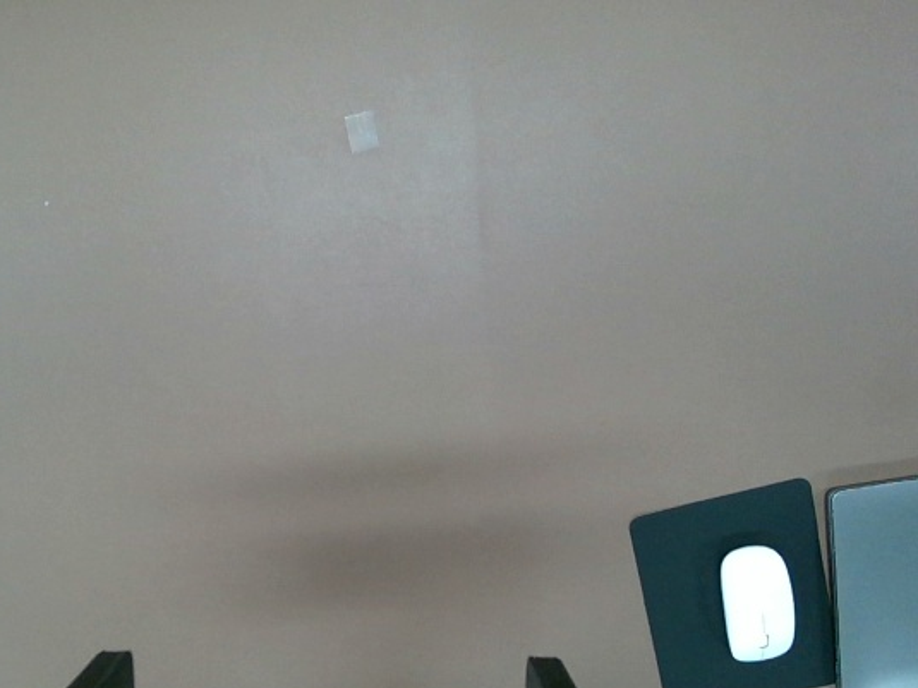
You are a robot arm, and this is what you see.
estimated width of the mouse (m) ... 0.060
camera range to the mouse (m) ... 0.588
